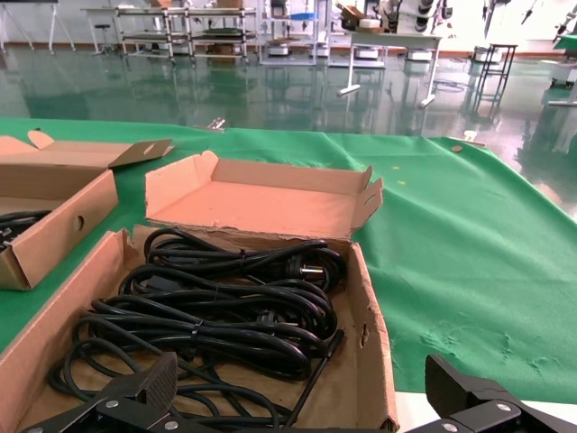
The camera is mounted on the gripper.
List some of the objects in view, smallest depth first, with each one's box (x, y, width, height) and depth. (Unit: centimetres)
- black cable bundle: [49, 228, 297, 202]; 27.8 cm
- black cable bundle: [0, 210, 50, 42]; 37.4 cm
- open cardboard box: [0, 152, 398, 281]; 46.0 cm
- open cardboard box: [0, 131, 171, 159]; 47.1 cm
- white folding table: [338, 32, 104, 75]; 265.9 cm
- open cardboard box: [341, 5, 26, 19]; 295.7 cm
- black stool: [480, 43, 37, 47]; 346.5 cm
- metal shelf rack: [188, 8, 68, 55]; 412.3 cm
- metal shelf rack: [325, 0, 63, 69]; 414.7 cm
- metal shelf rack: [256, 0, 63, 66]; 435.0 cm
- metal shelf rack: [116, 7, 77, 56]; 440.6 cm
- black stool: [95, 24, 18, 30]; 468.1 cm

